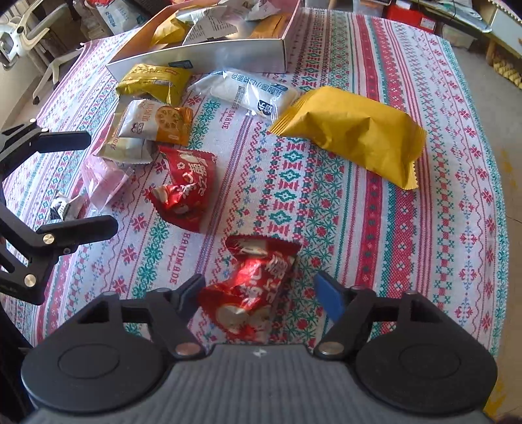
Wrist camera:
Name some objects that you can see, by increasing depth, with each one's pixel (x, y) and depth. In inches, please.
- red snack packet: [240, 305], 4.8 in
- large yellow packet: [383, 140], 5.6 in
- red snack packet: [183, 203], 6.5 in
- pink plastic packet: [102, 178], 7.0 in
- clear plastic wrapped packet: [266, 98], 7.7 in
- beige snack packet: [115, 148], 7.8 in
- small yellow snack packet: [154, 120], 7.8 in
- white cardboard box: [267, 55], 8.3 in
- small yellow snack packet: [167, 84], 8.5 in
- beige snack packet: [209, 28], 9.8 in
- small yellow snack packet: [271, 26], 9.9 in
- small yellow snack packet: [172, 30], 10.2 in

